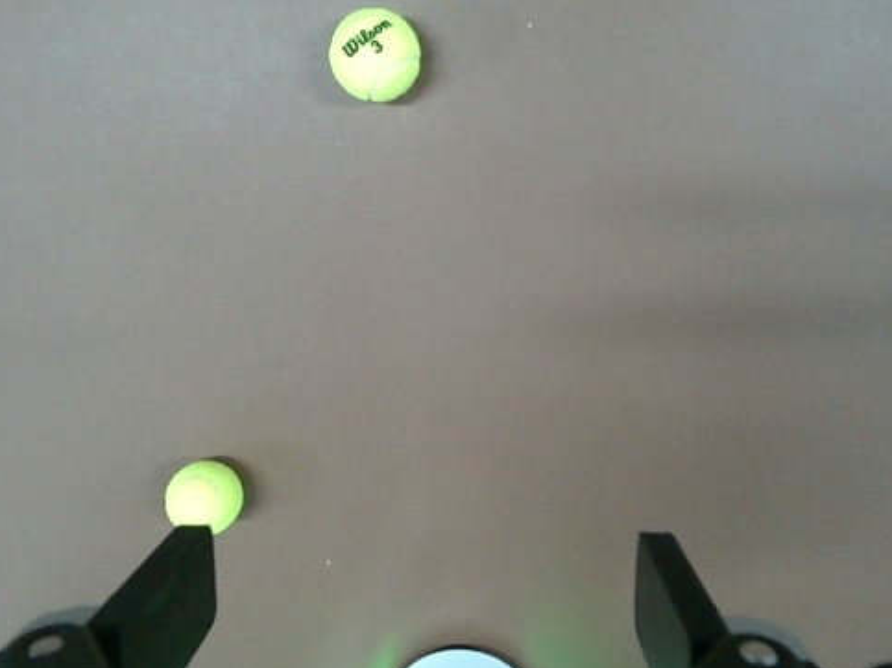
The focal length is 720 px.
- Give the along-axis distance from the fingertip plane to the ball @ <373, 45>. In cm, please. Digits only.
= 37.6
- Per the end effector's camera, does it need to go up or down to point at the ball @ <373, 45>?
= up
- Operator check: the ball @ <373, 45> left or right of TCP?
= left
